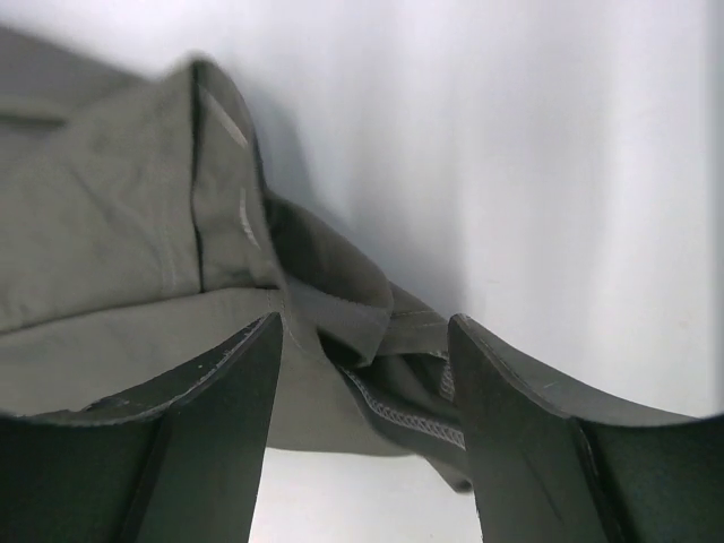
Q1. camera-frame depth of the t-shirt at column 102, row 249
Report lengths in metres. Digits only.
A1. 0.231

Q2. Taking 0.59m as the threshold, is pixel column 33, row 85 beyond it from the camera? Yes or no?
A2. No.

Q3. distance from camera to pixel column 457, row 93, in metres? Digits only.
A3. 0.213

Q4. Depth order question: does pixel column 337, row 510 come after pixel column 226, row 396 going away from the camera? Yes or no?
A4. Yes.

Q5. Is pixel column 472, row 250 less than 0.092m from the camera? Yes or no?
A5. No.

